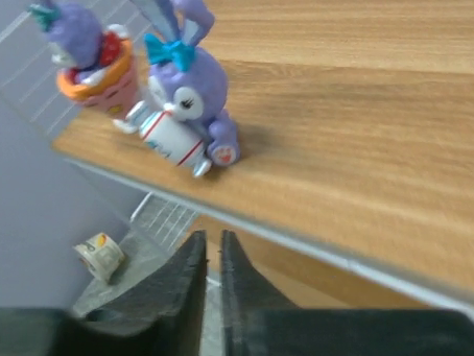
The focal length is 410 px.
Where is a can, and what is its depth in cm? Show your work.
Pixel: (99, 254)
Endpoints: (88, 239), (114, 272)
Size in pixels = √((114 − 88)² + (272 − 239)²) = 42 px
True size ≈ 7.5 cm
Distance = focal length × true size / size in pixels = 410 × 7.5 / 42 = 73.2 cm
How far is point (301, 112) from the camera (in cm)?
19.9
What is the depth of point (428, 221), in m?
0.140
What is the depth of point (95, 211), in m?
0.789
